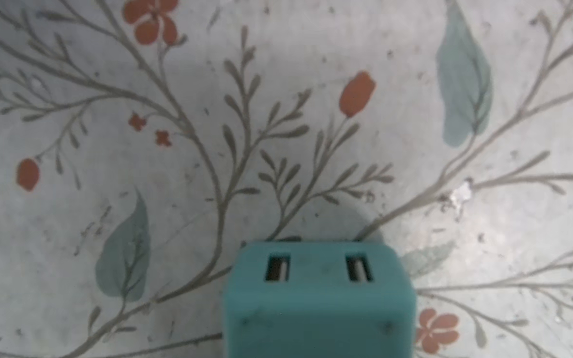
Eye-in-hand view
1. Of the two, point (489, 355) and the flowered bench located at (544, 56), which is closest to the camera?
the flowered bench located at (544, 56)
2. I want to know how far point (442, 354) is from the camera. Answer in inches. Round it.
4 inches
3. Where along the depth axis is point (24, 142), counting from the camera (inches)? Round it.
3 inches
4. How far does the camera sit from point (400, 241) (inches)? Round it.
3 inches
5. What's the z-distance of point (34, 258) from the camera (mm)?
93 millimeters
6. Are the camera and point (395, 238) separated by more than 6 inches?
no
